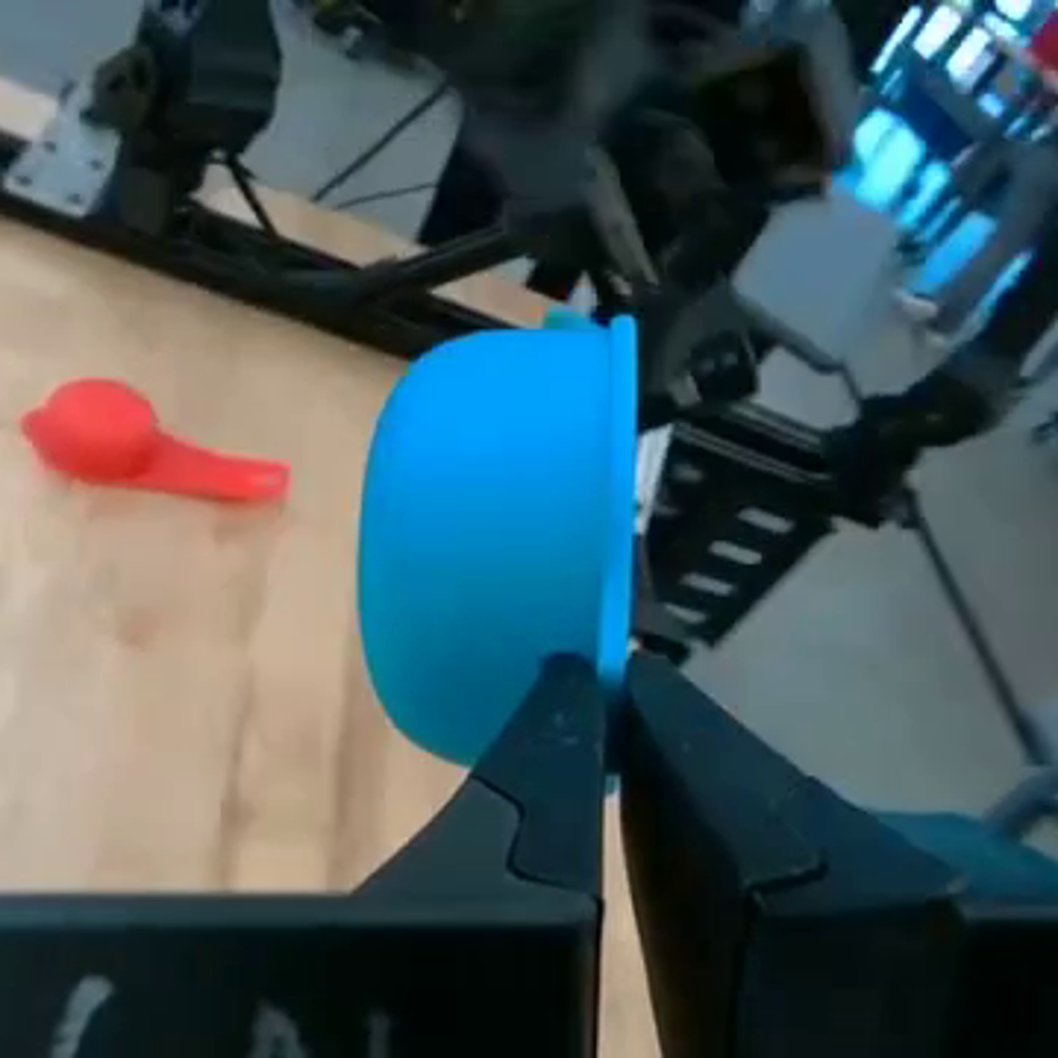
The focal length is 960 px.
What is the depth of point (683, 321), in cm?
32.7
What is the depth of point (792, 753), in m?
1.847
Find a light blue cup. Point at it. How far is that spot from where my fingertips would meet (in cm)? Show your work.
Where the fingertips would meet: at (598, 704), depth ≈ 11.0 cm
Light blue cup: at (498, 471), depth ≈ 11.2 cm
Ahead = object depth - fingertip depth = 11.2 - 11.0 = 0.2 cm
Right of the fingertips ≈ -1.2 cm
Down from the fingertips ≈ -2.7 cm
Distance = √(ahead² + right² + down²) = √(0.2² + (-1.2)² + (-2.7)²) = 3.0 cm
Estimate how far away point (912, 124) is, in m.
4.300
